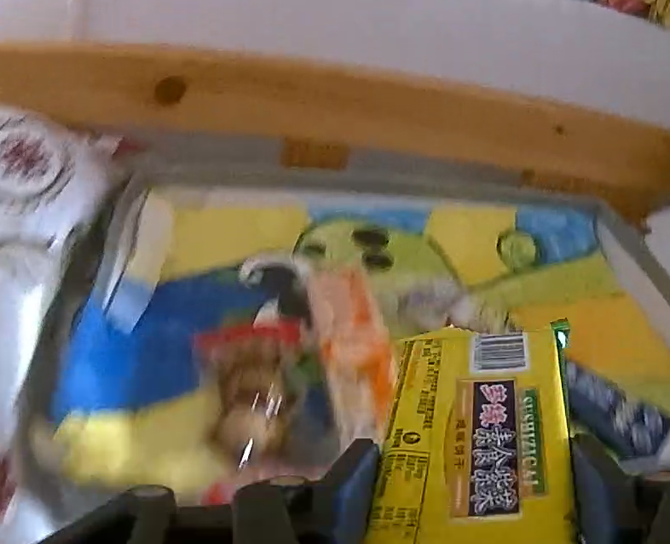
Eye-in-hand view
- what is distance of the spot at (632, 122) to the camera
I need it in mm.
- 453 millimetres
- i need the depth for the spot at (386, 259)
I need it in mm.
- 417 millimetres
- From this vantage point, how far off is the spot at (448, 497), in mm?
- 125 millimetres
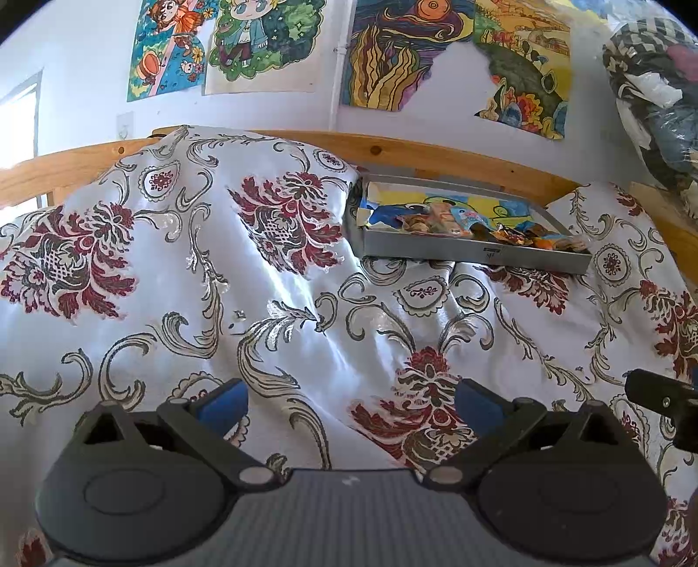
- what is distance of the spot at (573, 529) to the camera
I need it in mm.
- 36 millimetres
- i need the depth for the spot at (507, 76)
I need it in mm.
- 523 millimetres
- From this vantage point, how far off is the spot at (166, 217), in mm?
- 329 millimetres
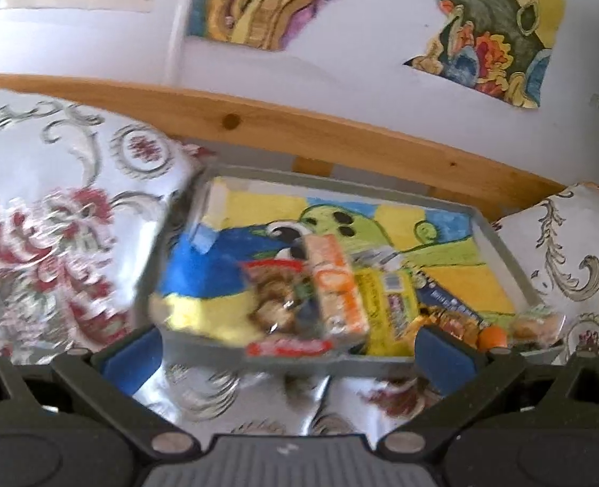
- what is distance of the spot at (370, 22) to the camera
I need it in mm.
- 453 millimetres
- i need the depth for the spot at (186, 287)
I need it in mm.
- 291 millimetres
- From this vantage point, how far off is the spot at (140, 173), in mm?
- 334 millimetres
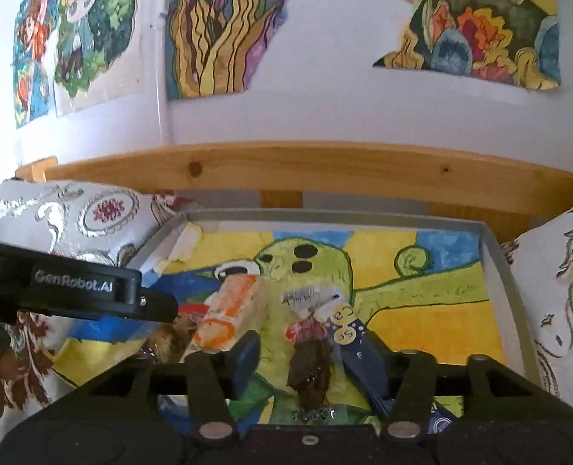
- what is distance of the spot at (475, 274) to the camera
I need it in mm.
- 261 millimetres
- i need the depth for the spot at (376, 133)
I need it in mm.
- 362 millimetres
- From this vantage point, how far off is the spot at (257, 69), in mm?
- 374 millimetres
